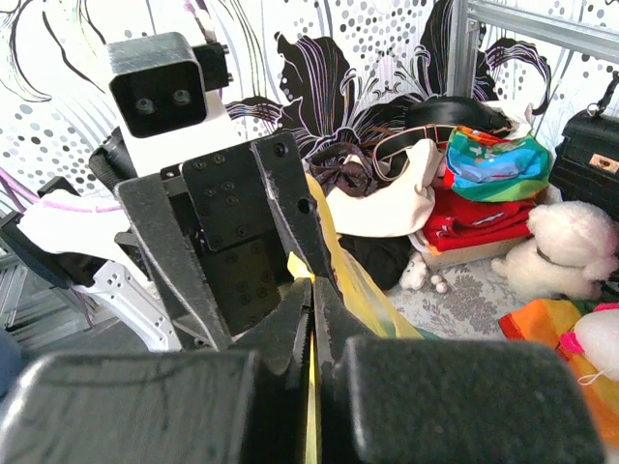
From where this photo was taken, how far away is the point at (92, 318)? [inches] 36.7 inches.
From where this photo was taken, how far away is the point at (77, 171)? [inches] 29.3 inches.
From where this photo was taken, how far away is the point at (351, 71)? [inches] 32.1 inches.
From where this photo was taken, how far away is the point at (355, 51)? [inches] 31.0 inches.
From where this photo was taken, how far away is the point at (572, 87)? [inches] 25.6 inches.
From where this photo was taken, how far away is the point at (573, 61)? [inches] 24.8 inches.
